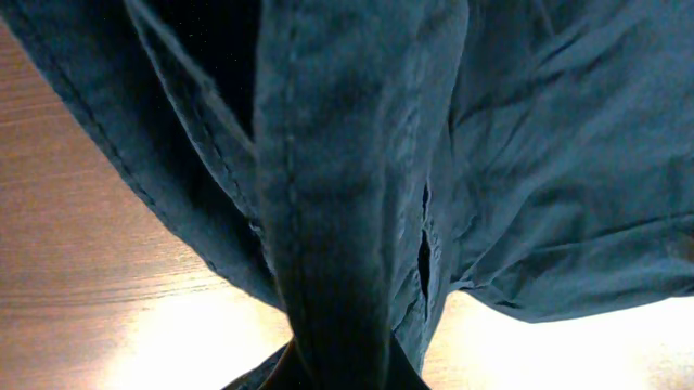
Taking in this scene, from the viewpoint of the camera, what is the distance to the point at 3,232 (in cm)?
29.2

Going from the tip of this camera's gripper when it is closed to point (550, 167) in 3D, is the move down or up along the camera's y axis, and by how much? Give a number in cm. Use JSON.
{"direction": "up", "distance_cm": 5.5}

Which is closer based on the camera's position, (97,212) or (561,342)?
(97,212)

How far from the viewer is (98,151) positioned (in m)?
0.274

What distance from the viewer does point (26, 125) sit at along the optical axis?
10.58 inches

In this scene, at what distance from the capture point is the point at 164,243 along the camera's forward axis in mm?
295

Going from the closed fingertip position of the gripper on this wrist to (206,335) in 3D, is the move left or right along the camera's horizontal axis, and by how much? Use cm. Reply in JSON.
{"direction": "left", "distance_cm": 12.8}

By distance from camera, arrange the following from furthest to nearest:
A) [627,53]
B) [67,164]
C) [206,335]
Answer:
[206,335] → [67,164] → [627,53]

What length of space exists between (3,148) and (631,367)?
0.573 m

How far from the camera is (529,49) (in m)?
0.254

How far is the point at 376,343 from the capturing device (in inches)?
2.71

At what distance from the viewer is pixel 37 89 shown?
262 millimetres

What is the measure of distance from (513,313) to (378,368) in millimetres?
287

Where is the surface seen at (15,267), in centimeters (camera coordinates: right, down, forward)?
(-28.7, 6.2, 30.0)

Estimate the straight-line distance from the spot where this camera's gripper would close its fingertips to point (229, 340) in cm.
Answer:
26.7

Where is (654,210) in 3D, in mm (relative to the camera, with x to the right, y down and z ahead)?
(241, 12, 275)

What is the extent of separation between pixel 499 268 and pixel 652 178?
137mm

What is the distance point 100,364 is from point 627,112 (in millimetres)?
497

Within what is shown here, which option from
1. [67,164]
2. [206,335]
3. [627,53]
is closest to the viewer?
[627,53]

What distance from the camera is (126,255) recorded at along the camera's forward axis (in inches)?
11.69

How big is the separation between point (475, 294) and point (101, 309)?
0.329m

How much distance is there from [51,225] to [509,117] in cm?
37.8

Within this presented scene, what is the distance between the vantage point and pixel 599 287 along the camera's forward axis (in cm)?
29.2

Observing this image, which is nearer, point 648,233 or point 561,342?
point 648,233

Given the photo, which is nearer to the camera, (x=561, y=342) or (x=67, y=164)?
(x=67, y=164)

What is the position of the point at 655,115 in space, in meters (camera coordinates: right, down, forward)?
(0.229, -0.060, 0.260)

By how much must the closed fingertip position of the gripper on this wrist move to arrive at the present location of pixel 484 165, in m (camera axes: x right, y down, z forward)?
(0.104, -0.057, 0.174)
